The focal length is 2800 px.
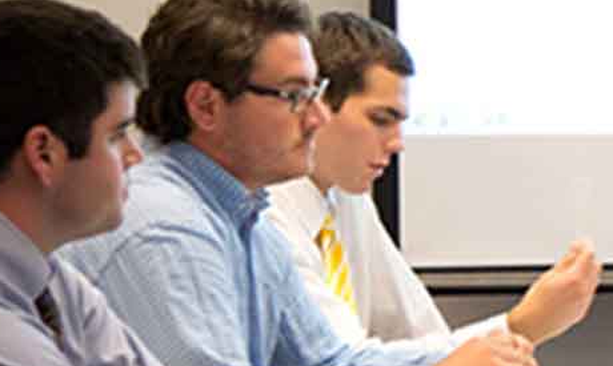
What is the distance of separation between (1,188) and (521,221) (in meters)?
5.22

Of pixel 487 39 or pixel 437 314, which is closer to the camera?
pixel 437 314

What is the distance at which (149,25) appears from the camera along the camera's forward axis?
14.9 feet

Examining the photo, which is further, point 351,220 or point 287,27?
point 351,220

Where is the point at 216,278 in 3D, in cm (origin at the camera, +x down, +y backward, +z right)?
(13, -391, -13)

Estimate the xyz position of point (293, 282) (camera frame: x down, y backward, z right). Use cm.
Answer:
(16, -452, -2)

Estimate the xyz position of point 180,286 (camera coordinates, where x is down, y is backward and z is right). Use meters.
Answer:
(0.14, -3.83, -0.17)

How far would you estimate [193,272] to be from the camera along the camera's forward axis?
387 cm

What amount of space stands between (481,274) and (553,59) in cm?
65

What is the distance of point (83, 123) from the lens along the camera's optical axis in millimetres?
2755

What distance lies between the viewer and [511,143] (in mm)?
7875

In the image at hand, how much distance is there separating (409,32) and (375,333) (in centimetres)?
170

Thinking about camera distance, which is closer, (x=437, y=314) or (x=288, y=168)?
(x=288, y=168)

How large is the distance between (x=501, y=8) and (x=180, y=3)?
3.46 m

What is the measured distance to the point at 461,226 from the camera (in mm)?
7877

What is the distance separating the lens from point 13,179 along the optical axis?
2735mm

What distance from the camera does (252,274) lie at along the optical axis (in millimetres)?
4284

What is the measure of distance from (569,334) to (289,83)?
12.3 feet

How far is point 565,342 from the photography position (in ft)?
26.6

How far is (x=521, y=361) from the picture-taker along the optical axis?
14.3ft

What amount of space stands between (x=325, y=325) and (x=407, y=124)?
3.32 metres

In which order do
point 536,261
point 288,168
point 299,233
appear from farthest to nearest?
point 536,261 → point 299,233 → point 288,168

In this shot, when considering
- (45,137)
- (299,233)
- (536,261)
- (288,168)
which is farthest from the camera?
(536,261)
